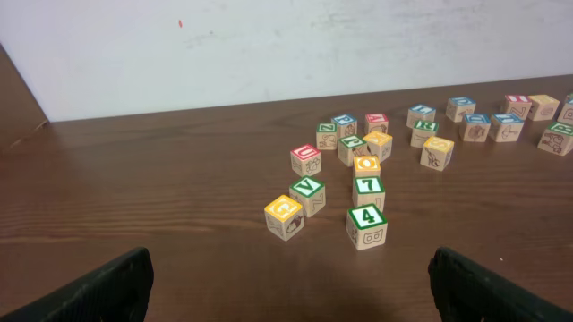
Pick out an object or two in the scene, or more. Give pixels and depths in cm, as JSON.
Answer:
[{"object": "yellow block", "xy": [284, 217], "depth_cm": 29.3}, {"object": "white wall", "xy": [286, 45], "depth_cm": 55.4}]

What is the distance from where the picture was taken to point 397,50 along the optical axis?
1.836 feet

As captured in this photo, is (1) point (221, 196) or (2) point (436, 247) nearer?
(2) point (436, 247)

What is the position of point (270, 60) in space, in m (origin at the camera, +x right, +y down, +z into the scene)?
(-0.035, -0.198, 0.570)

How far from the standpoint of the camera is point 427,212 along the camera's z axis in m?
0.320

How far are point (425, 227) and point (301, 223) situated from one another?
0.428 ft

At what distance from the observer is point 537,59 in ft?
1.869

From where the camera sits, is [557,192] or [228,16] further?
[228,16]

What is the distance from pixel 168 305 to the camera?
0.258 metres

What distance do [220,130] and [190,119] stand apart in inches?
3.73

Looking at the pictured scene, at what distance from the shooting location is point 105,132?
568mm

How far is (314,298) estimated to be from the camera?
25.2cm

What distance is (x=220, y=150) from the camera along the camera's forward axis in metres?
0.471

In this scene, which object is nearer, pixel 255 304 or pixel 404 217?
pixel 255 304

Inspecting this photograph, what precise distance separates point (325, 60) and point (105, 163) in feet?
1.424

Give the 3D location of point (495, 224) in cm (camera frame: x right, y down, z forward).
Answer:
(21.4, 6.5, 29.8)

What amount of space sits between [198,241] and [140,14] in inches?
17.49

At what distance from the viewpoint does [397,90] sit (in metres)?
0.602
